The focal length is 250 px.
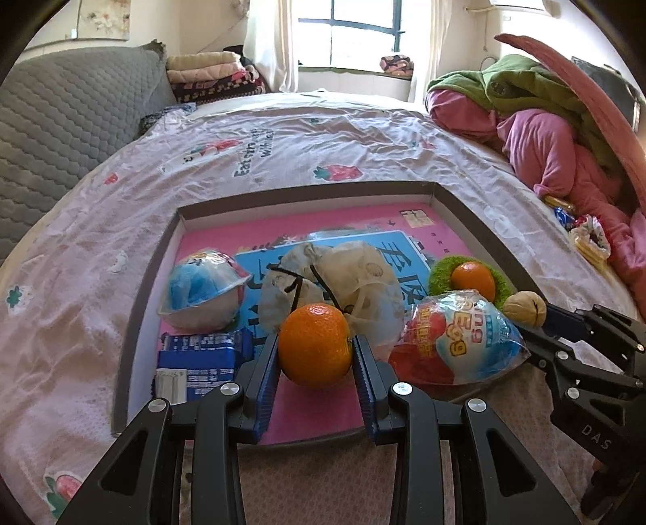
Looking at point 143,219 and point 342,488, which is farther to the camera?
point 143,219

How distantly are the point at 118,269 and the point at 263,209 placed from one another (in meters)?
0.169

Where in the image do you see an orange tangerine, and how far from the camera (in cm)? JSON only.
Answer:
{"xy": [315, 343], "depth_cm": 9.9}

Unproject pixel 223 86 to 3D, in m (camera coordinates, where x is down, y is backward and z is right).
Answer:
(-1.278, -1.218, -0.641)

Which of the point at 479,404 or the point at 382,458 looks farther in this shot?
the point at 382,458

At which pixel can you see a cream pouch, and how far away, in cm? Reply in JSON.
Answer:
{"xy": [343, 278], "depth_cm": 13.4}

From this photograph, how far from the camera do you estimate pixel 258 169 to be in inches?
13.76

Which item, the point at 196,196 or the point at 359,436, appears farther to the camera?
the point at 196,196

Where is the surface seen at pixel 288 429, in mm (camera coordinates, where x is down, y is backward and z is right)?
(84, -118, -17)

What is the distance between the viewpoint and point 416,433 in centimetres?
5.7

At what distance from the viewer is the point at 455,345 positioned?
0.103 metres

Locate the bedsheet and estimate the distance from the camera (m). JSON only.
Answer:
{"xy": [282, 137], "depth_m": 0.453}

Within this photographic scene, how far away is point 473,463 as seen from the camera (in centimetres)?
4.4

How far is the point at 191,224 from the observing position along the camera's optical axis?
0.789 feet

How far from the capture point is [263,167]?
354mm

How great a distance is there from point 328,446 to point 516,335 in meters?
0.118

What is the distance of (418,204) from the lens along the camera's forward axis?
27.4cm

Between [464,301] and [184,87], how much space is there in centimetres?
189.4

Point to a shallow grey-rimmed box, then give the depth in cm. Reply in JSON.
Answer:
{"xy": [474, 220], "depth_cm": 21.7}

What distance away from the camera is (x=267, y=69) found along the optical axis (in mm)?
1657

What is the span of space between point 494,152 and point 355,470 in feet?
2.874

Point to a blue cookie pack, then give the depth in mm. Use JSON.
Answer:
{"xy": [198, 359], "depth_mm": 120}
